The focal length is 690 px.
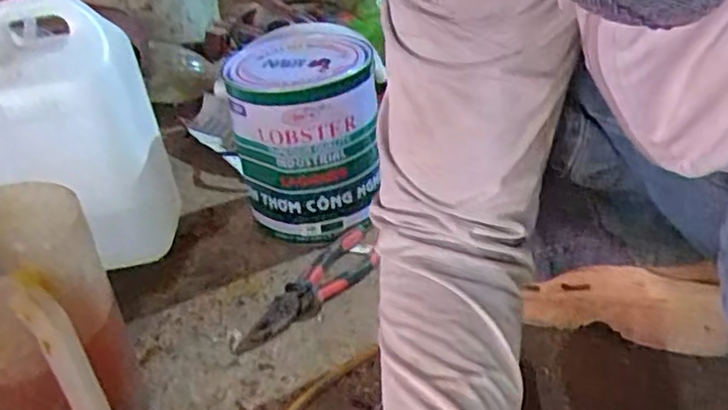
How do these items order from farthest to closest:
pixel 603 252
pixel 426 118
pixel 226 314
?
pixel 226 314 > pixel 603 252 > pixel 426 118

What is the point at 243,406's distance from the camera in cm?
59.7

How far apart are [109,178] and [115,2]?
0.554m

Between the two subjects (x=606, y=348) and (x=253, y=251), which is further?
(x=253, y=251)

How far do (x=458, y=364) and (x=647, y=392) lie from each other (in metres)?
0.304

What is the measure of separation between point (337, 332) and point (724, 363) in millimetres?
338

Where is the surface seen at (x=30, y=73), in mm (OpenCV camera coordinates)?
(-315, -124, 649)

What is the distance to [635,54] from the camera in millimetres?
242

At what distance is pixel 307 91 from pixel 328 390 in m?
0.291

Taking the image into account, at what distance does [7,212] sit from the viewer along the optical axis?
0.554 m

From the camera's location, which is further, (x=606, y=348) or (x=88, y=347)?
(x=606, y=348)

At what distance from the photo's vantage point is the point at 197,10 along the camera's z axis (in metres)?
1.203

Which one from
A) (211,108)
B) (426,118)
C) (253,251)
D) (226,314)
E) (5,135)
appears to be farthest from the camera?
(211,108)

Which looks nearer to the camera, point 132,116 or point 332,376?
point 332,376

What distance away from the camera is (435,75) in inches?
12.99

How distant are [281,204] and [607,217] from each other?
0.367 meters

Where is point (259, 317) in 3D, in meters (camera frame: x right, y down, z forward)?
(-0.103, 0.112, 0.683)

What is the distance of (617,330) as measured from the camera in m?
0.612

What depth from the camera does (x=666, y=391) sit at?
55.8 cm

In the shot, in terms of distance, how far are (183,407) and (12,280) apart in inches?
8.15

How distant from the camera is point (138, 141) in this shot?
70.6cm

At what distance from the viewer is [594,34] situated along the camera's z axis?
24.6 centimetres

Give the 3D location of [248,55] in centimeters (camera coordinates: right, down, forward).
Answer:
(-12.6, -16.3, 75.1)
